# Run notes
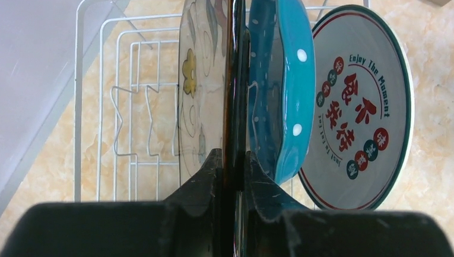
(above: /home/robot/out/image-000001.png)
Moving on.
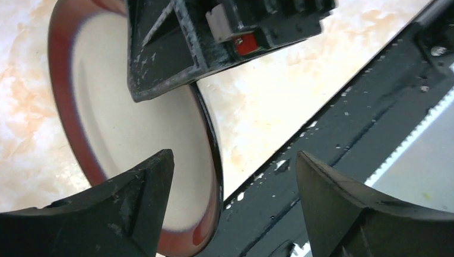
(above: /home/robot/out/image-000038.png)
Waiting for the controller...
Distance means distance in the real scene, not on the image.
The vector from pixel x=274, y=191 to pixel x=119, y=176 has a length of 9.6in.
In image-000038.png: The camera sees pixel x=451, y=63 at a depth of 13.9in.
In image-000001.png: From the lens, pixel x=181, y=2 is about 15.3in away.
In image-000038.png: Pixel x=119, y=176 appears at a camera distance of 4.1in.
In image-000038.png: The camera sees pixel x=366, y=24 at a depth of 12.7in.
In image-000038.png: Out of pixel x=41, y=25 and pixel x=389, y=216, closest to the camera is pixel x=389, y=216.
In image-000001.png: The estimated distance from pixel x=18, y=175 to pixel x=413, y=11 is 25.1in.
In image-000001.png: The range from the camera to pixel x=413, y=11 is 13.7in.
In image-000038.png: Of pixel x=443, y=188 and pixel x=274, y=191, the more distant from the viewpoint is pixel x=443, y=188.
